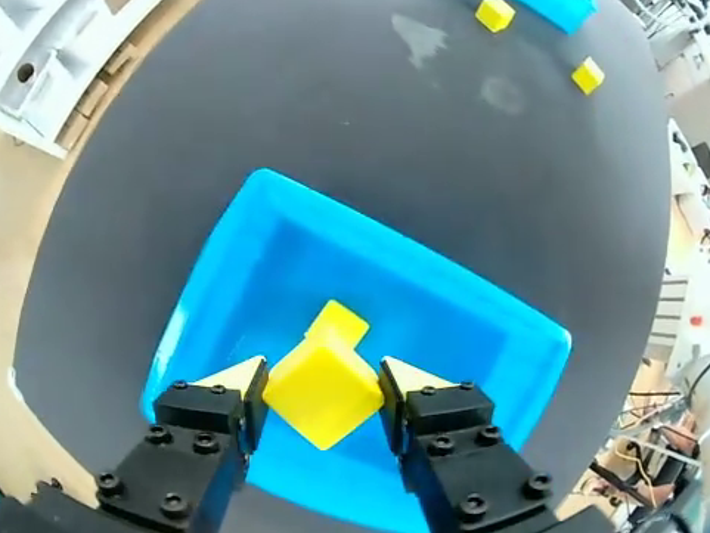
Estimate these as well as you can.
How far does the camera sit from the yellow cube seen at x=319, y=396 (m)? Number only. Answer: 0.101
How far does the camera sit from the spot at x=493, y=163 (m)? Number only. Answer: 0.242
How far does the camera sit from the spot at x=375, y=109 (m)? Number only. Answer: 0.235
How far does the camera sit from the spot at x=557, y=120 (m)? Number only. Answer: 0.252
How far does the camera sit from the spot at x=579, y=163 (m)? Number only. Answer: 0.252
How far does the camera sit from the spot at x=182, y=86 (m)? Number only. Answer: 0.222
